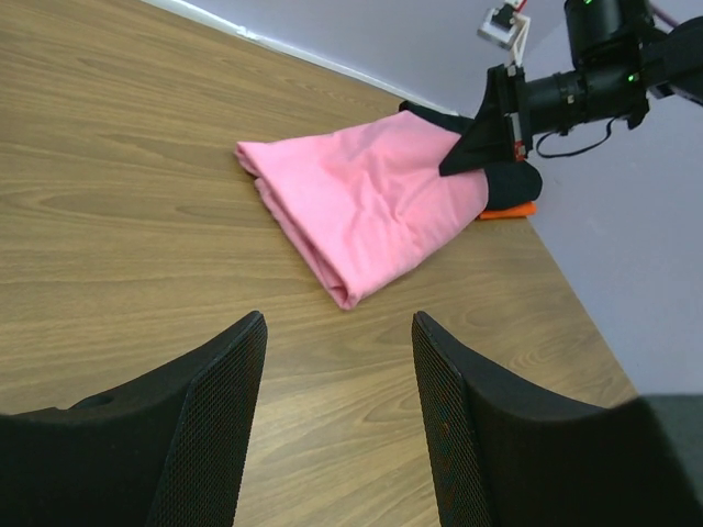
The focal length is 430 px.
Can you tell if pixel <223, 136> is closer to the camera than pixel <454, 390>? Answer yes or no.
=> No
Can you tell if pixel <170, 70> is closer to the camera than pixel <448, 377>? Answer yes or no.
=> No
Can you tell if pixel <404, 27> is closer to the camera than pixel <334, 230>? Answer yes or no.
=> No
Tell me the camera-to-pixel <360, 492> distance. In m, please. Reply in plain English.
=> It's roughly 0.323 metres from the lens.
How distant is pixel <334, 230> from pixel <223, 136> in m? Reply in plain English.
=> Around 0.153 metres.
